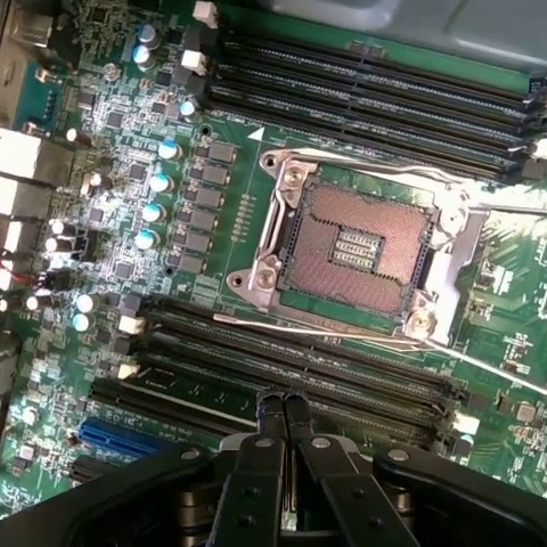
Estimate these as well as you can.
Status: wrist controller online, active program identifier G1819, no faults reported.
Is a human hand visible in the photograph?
No, there is no human hand visible in the photograph.
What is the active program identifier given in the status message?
The identifier is G1819.
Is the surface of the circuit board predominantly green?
Yes, predominantly green.
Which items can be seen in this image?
The image shows a green circuit board with a processor socket in a metal frame, long black memory slots, a blue slot, cylindrical capacitors, and a black gripper.
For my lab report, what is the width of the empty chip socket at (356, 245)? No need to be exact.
about 0.06 m
